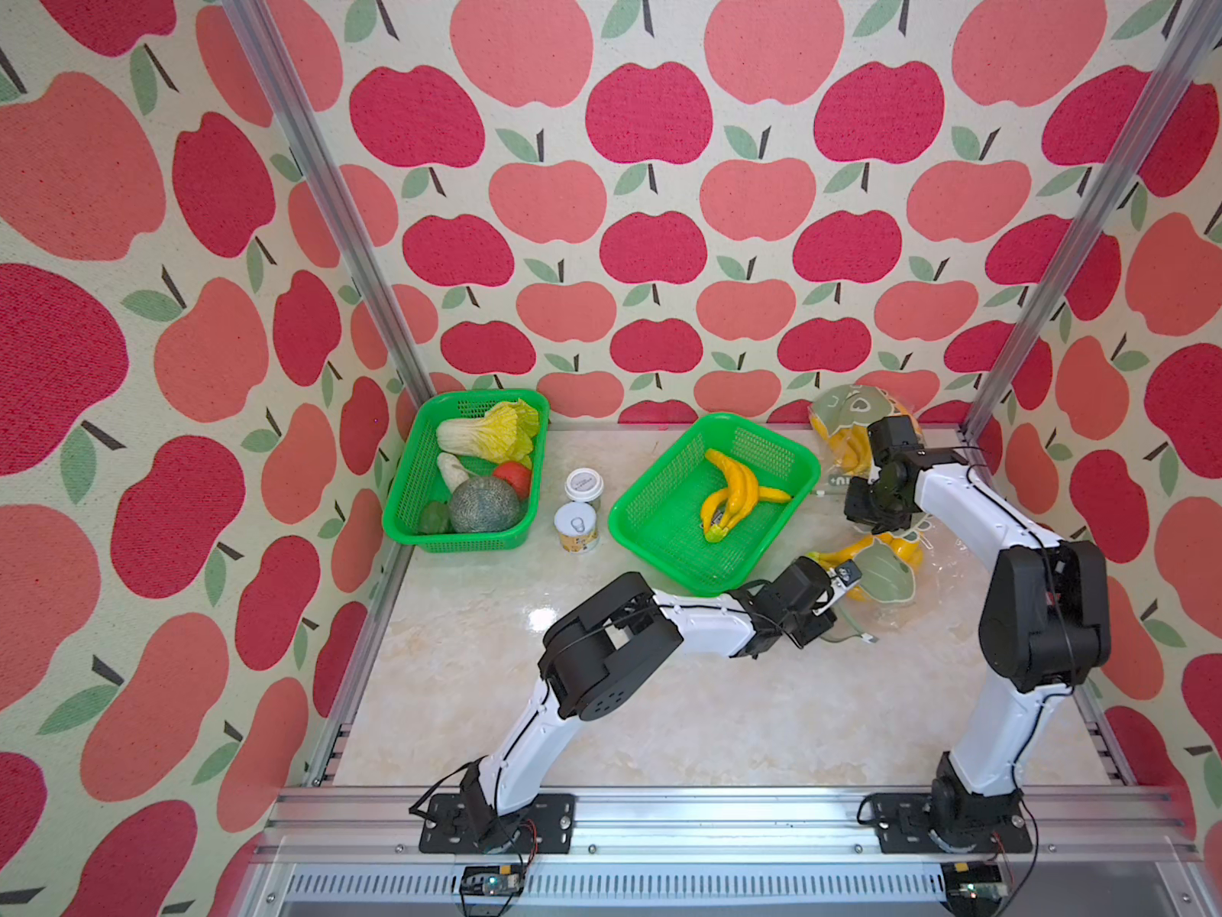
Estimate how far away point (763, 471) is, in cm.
113.6
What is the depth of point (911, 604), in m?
0.848
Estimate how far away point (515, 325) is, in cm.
108.5
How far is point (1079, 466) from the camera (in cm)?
94.3
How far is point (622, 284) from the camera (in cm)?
102.1
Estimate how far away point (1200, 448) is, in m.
0.715
